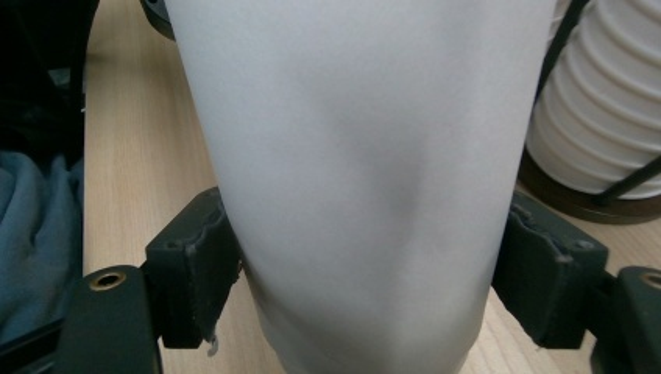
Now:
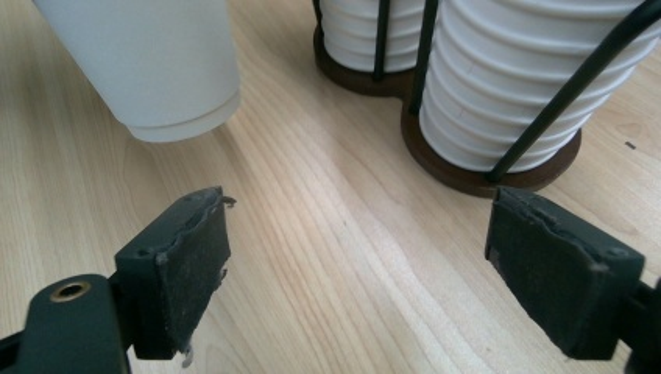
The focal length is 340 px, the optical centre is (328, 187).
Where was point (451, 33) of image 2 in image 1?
[590, 51]
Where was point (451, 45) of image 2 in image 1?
[586, 63]
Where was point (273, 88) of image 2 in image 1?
hidden
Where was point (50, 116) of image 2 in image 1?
[174, 90]
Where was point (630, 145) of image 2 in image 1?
out of view
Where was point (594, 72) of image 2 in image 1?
out of view
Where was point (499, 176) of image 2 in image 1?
[607, 201]
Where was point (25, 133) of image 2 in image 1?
[153, 103]
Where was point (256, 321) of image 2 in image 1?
hidden
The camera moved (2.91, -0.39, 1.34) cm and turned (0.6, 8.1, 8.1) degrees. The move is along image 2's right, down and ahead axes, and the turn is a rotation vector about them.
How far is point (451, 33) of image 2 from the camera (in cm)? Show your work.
In image 1: (590, 51)
Lens distortion: small
Without the rotation = (590, 51) rotated by (-0.6, -8.1, -8.1) degrees = (501, 37)
Parallax in x = 501 − 451 = 50 px
Pixels from centre = 501 − 328 = 173 px
Depth = (focal length × move right − pixels from centre × move ahead) / parallax = (340 × 2.91 − 173 × 1.34) / 50 = (989.4 − 231.82) / 50 = 757.58 / 50 = 15.2 cm
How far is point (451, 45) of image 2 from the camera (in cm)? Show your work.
In image 1: (586, 63)
Lens distortion: small
Without the rotation = (586, 63) rotated by (-0.6, -8.1, -8.1) degrees = (499, 49)
Parallax in x = 499 − 451 = 48 px
Pixels from centre = 499 − 328 = 171 px
Depth = (focal length × move right − pixels from centre × move ahead) / parallax = (340 × 2.91 − 171 × 1.34) / 48 = (989.4 − 229.14) / 48 = 760.26 / 48 = 15.8 cm
